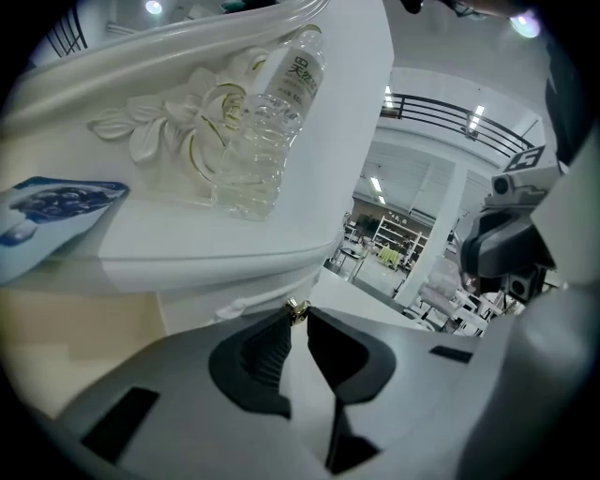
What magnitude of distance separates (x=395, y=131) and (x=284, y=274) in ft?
9.662

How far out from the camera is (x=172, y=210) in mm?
79

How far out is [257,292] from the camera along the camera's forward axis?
10.1cm

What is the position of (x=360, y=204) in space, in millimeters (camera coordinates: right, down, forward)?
(1944, -1088, 4213)

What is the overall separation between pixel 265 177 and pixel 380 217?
15.034 feet

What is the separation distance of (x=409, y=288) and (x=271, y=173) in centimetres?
241.0

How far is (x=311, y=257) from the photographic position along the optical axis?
0.112 meters

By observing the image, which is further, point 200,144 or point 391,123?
point 391,123

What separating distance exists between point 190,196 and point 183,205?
0.125 ft

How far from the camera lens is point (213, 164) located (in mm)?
125

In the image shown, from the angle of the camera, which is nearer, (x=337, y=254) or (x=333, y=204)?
(x=333, y=204)

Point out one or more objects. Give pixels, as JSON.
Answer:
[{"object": "small round brass knob", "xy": [295, 306]}]

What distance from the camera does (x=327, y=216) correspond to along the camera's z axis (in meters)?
0.527

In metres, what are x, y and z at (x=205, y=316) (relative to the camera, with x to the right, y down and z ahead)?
(-0.062, 0.051, 0.077)

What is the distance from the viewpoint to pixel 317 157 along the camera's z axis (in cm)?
33.1

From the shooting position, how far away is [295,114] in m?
0.099

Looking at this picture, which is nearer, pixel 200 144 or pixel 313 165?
pixel 200 144

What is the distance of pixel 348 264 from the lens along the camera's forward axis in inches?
91.34
